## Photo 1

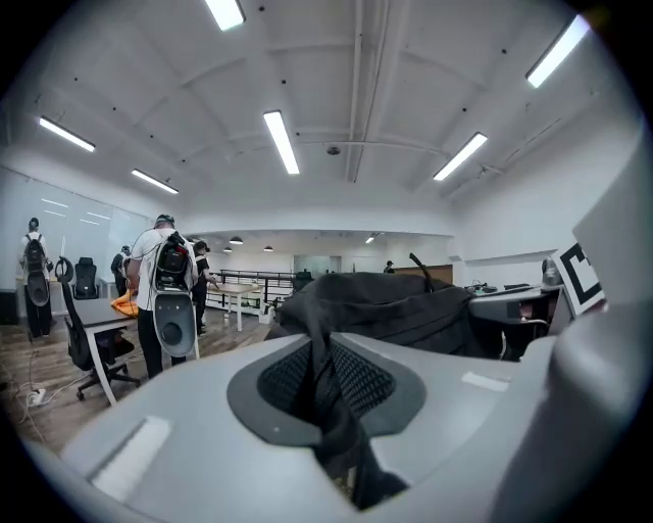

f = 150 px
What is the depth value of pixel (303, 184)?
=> 12.2 ft.
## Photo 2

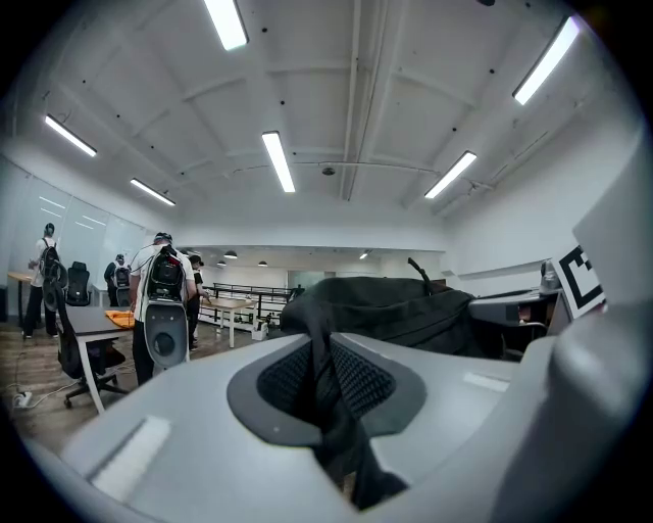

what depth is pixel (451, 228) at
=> 12.1 ft.
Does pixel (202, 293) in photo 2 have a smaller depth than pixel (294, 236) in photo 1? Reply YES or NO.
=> YES.
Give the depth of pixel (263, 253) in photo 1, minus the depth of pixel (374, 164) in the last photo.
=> 10.5 ft.
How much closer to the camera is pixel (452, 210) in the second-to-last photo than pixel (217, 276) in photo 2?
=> 5.2 ft.
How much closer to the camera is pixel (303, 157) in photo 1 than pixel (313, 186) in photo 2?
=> 1.9 ft.
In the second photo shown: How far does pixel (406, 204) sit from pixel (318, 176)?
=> 8.1 ft.
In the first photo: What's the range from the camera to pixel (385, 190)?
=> 12.1 ft.
